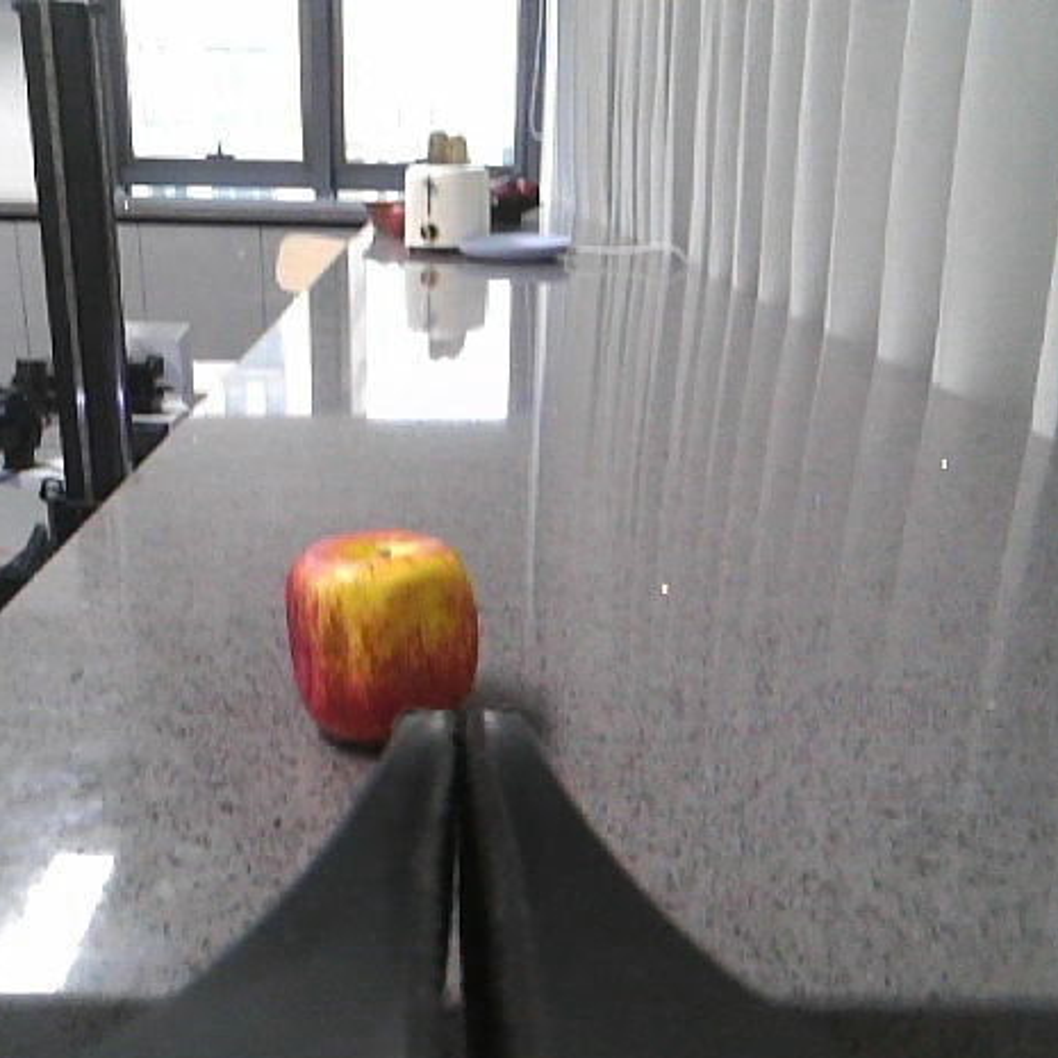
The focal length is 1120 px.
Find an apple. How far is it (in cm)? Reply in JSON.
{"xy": [383, 635], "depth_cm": 36.8}
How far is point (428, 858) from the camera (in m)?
0.089
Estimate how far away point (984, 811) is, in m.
0.342
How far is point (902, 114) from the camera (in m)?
1.028
